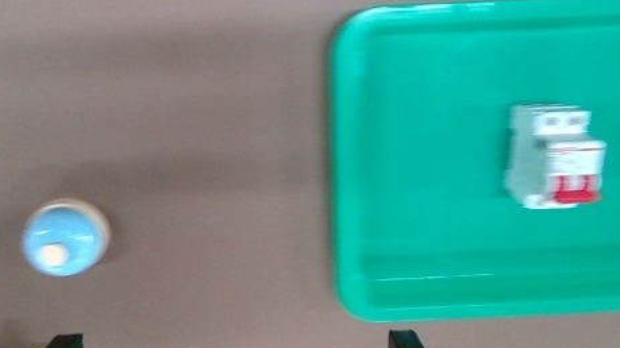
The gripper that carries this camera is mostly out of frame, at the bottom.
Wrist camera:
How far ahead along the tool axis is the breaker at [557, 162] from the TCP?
Looks like 203 millimeters.
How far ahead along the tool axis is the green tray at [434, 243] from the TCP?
Looks like 286 millimeters.
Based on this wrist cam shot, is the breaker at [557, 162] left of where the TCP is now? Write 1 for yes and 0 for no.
0
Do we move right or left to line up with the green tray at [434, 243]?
It's right for the green tray at [434, 243].
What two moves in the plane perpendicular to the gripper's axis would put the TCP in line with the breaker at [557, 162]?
The in-plane displacement from the gripper axis to the breaker at [557, 162] amounts to 213 millimeters to the right and 29 millimeters up.
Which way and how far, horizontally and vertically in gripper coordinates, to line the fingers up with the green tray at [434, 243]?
It's 156 millimeters to the right and 54 millimeters down.
